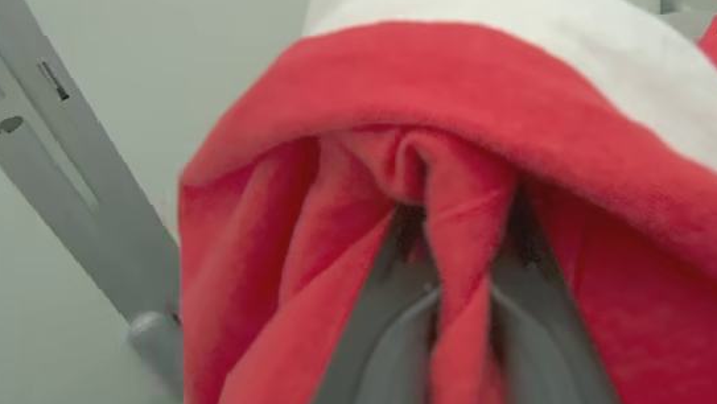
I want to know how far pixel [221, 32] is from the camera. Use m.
0.615m
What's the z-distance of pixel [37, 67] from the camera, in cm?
53.6cm
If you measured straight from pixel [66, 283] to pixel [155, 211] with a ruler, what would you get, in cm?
9.8cm
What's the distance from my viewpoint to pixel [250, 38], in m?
0.634m
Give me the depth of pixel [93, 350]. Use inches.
26.5in
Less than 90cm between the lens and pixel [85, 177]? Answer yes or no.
yes
